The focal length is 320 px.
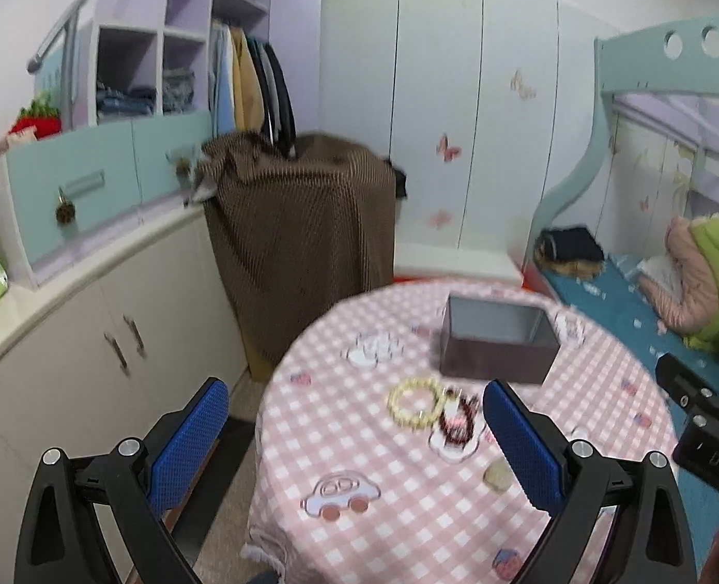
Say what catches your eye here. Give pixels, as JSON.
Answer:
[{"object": "pale bead bracelet", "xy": [415, 410]}, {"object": "dark red bead bracelet", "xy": [456, 422]}]

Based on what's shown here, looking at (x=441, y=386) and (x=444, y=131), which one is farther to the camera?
(x=444, y=131)

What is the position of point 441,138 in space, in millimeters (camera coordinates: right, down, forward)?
(381, -711, 1321)

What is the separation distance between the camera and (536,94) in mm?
1112

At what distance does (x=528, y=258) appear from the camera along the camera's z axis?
148.5cm

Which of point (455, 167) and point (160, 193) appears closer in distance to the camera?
point (160, 193)

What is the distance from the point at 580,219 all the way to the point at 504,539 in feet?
5.462

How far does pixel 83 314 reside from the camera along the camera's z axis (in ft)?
1.476

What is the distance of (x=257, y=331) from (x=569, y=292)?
1.234 metres

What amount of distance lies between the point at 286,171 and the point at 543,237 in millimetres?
1196

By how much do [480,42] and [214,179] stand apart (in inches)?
51.22

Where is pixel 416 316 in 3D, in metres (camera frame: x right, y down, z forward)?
(0.088, 0.038, 0.487)

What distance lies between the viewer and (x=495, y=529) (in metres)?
0.199

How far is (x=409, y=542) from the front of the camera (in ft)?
0.647

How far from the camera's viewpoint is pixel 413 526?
21.1cm

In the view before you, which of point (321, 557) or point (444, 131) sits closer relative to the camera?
point (321, 557)

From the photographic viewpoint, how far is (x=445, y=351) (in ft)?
1.172

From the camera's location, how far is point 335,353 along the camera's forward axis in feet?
1.340
